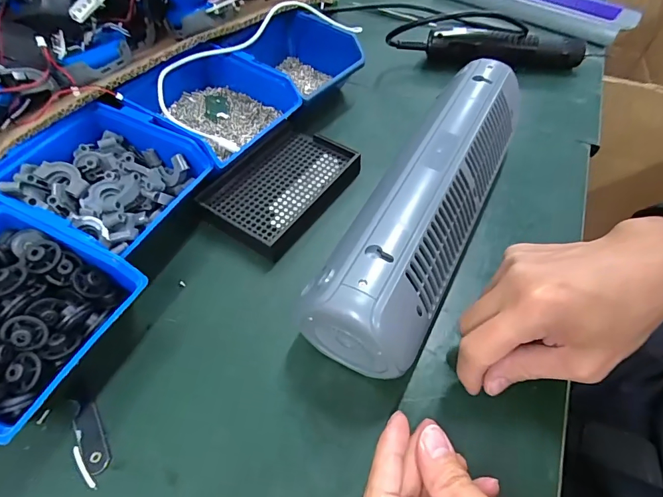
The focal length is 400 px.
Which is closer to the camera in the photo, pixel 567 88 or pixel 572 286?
pixel 572 286

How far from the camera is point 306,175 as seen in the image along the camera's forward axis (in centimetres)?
38.0

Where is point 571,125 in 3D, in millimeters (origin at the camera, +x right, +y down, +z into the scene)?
(281, -143, 454)

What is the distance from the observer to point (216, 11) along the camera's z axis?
449mm

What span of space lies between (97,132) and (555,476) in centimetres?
44.2

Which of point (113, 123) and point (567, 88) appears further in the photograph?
point (567, 88)

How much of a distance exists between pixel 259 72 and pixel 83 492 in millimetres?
364

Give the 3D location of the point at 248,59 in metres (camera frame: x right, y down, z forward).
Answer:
(-0.082, -0.188, 0.400)

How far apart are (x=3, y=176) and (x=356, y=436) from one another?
1.068 feet

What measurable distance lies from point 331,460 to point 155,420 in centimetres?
12.0

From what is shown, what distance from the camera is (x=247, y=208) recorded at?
35.7cm

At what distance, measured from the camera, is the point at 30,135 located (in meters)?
0.33

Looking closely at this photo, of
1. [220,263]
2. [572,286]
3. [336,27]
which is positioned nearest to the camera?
[572,286]

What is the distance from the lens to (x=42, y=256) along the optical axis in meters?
0.27

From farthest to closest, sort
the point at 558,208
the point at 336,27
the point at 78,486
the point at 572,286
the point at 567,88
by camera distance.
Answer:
the point at 567,88, the point at 336,27, the point at 558,208, the point at 78,486, the point at 572,286

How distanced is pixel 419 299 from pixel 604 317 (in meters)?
0.10

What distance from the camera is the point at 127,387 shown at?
280 millimetres

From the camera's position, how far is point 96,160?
0.34m

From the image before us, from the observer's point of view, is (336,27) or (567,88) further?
(567,88)

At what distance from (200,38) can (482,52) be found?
1.144 ft

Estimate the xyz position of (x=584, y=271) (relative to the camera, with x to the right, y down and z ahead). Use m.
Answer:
(0.148, 0.013, 0.226)

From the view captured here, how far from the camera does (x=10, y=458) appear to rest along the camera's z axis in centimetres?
25.8

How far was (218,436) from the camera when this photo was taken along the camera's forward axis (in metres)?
0.26
